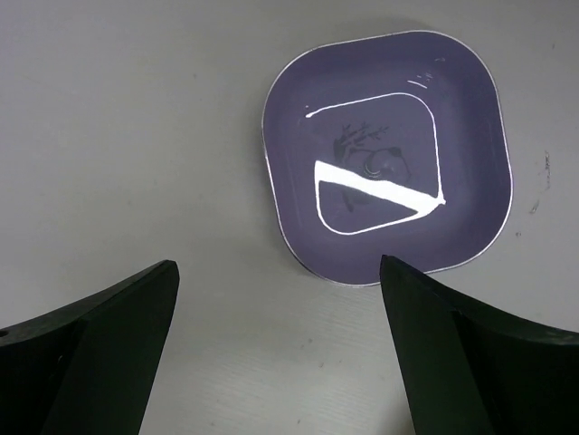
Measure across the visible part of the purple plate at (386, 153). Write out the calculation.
Actual span ≈ 14.5 cm
Edges: (270, 178), (504, 138)
Span in the image = √((504 − 270)² + (178 − 138)²) = 237 px
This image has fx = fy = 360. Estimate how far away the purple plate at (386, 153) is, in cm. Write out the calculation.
Distance from the camera = focal length × actual span ÷ span in the image = 360 × 14.5 ÷ 237 = 22.0 cm
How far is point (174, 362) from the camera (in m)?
0.243
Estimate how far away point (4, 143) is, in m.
0.233
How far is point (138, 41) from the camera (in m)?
0.234
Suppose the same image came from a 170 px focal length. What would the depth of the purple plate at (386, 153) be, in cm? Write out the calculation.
Distance from the camera = focal length × actual span ÷ span in the image = 170 × 14.5 ÷ 237 = 10.4 cm
